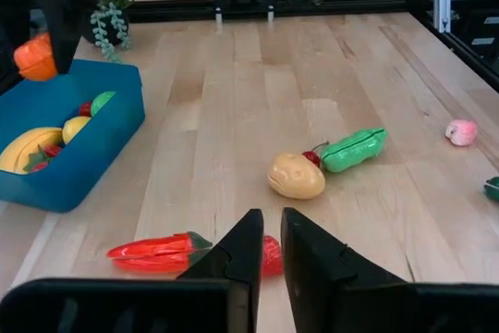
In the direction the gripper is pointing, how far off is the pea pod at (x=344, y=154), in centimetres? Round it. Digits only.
19
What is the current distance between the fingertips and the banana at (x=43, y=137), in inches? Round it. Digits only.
13
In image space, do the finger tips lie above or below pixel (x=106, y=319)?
above
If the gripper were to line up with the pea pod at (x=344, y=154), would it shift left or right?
right
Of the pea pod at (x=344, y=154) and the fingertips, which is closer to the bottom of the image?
the fingertips
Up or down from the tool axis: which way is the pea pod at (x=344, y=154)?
down
